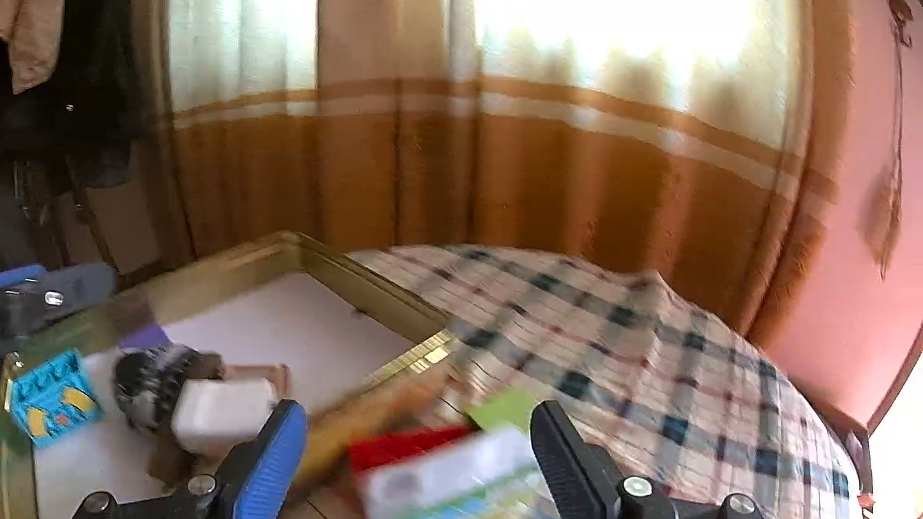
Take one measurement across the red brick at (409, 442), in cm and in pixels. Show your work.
Actual span ≈ 6.4 cm
Opposite edges: (349, 460), (467, 427)
Span in the image = √((467 - 349)² + (460 - 427)²) = 123 px
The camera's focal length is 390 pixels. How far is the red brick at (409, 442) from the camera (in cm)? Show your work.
Depth = focal length × actual span / span in the image = 390 × 6.4 / 123 = 20.3 cm
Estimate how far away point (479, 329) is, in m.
0.31
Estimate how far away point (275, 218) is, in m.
1.04
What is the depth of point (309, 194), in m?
0.89
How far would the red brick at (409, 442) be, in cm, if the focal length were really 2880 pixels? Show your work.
Depth = focal length × actual span / span in the image = 2880 × 6.4 / 123 = 149.9 cm
